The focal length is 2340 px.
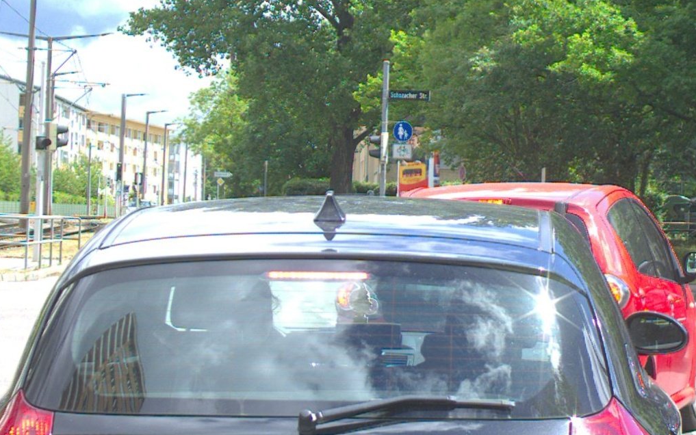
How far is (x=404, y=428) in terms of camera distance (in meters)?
4.53

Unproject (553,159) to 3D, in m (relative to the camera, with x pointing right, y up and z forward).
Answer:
(4.50, 1.27, 51.48)

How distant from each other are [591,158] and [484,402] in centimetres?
4736

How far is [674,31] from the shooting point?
147 feet

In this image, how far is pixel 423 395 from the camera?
5.01m

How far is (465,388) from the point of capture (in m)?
5.18

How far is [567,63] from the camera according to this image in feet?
164

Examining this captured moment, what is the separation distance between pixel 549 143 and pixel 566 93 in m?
1.83

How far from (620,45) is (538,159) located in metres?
6.10

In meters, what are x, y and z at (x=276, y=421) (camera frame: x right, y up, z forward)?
(-0.14, -0.40, 4.63)

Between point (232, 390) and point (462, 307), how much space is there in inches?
22.5

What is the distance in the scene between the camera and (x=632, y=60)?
4387 centimetres

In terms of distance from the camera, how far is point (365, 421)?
4682 millimetres

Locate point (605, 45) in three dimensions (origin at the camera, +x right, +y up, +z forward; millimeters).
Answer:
(4875, 3237, 44418)

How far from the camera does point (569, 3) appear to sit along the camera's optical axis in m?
45.2

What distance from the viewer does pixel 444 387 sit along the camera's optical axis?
5101 mm

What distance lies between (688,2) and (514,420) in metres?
42.6

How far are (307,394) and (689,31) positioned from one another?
132 ft
